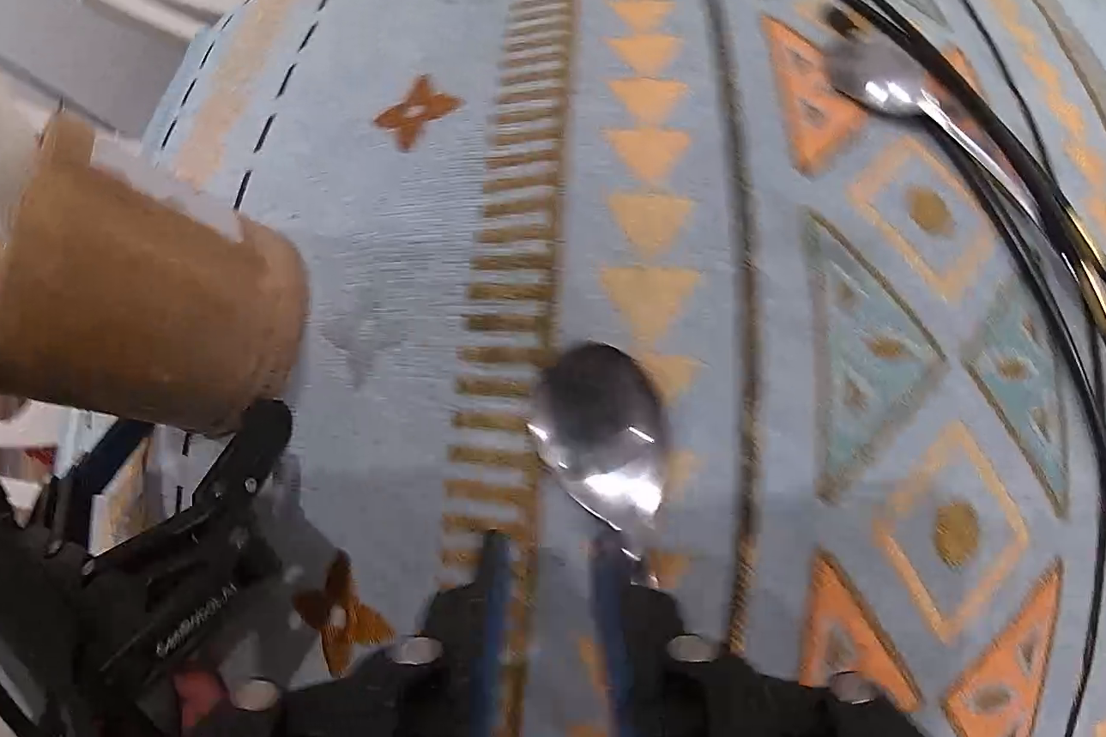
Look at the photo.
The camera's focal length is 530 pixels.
the spoon located at (597, 427) physical width (meters): 0.050
the spoon located at (597, 427) camera depth (meters): 0.152
3D distance between the patterned cloth located at (530, 110) and the spoon located at (597, 427) (meters): 0.126
viewer distance to the patterned cloth located at (530, 110) (meters): 0.180
